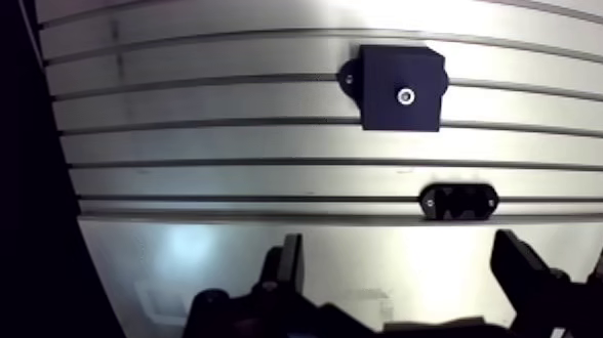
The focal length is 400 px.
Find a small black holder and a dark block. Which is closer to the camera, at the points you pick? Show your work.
Small black holder: at (458, 202), depth ~ 46.4 cm
Dark block: at (400, 62), depth ~ 33.4 cm
Depths: 33.4 < 46.4
Answer: dark block
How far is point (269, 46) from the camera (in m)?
0.393
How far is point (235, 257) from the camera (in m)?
0.514
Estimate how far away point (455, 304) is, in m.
0.554
